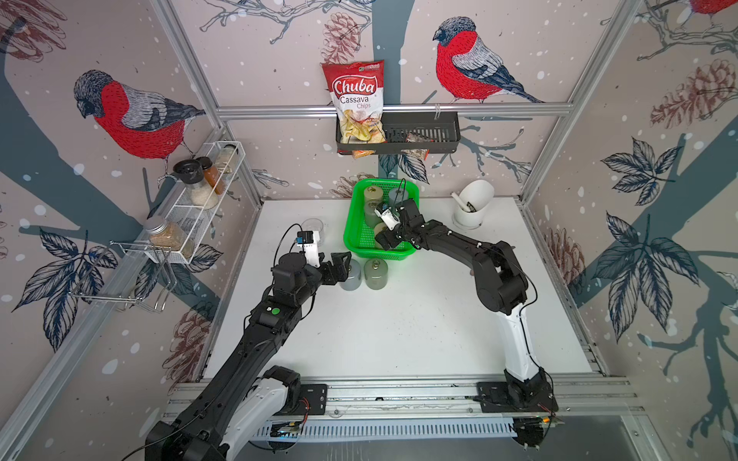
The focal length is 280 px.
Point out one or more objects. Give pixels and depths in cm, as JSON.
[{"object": "small snack packet in basket", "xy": [411, 136], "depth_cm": 93.3}, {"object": "black lid spice jar", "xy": [190, 171], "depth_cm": 69.1}, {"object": "white utensil holder cup", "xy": [477, 194], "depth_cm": 106.9}, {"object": "pale spice jar", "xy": [225, 158], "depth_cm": 86.4}, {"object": "orange spice bottle", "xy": [211, 176], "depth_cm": 76.4}, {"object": "red cassava chips bag", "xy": [359, 94], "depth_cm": 83.1}]
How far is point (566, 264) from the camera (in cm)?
101.1
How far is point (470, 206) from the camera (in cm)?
113.4
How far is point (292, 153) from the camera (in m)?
1.11
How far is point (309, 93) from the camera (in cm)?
91.3
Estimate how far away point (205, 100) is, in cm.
89.2
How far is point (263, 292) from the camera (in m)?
0.59
